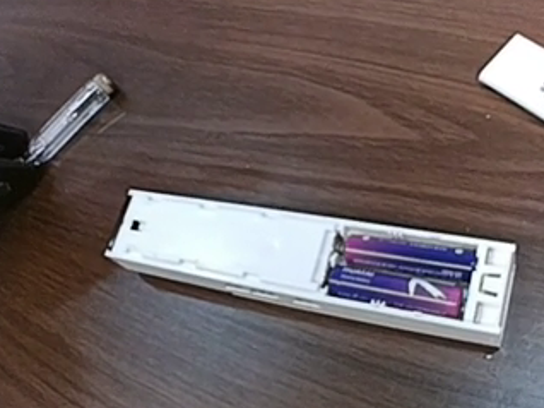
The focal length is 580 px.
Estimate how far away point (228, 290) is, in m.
0.21
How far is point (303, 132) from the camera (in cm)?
24.0
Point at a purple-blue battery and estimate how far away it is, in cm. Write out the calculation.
Location: (438, 299)
Edge pixels: (328, 278), (463, 302)
Span in the image = √((463 − 328)² + (302 − 278)²) = 137 px
Actual span ≈ 4.3 cm
Depth = focal length × actual span ÷ span in the image = 580 × 4.3 ÷ 137 = 18.2 cm
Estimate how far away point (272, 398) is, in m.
0.20
